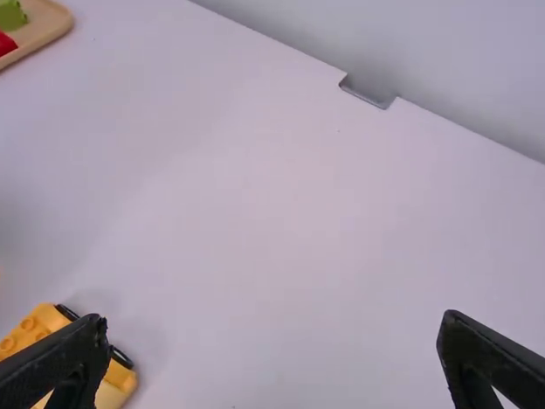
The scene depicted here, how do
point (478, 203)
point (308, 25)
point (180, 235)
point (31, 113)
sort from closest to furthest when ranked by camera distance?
point (180, 235) → point (478, 203) → point (31, 113) → point (308, 25)

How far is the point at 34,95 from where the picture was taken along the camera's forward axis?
0.381 meters

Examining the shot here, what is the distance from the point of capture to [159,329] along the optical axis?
0.856 ft

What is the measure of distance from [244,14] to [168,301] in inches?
15.96

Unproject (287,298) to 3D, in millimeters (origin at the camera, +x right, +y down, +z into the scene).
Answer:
(12, 76, 277)

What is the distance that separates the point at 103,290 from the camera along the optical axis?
0.274m

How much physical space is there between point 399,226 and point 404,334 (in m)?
0.095

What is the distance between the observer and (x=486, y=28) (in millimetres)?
326

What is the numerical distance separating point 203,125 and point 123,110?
0.092 m

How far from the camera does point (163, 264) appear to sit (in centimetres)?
28.7

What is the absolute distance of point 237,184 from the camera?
33.1 cm

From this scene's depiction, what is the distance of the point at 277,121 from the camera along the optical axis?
37.6cm

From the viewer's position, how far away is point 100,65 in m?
0.412

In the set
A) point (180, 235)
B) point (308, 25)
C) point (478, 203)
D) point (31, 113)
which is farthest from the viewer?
point (308, 25)

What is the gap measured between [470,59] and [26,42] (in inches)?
20.36

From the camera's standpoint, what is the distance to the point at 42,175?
328 millimetres

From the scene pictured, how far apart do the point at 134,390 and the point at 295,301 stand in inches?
5.25

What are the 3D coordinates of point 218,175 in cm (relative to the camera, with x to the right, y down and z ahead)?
(-5.3, -2.9, 33.6)

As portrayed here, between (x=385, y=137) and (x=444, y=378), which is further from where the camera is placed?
(x=385, y=137)

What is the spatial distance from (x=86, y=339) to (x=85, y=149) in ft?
1.021

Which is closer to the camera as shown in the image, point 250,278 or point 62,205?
point 250,278

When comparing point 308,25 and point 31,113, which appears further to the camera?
point 308,25

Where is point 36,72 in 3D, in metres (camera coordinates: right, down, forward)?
(-0.280, -0.157, 0.402)
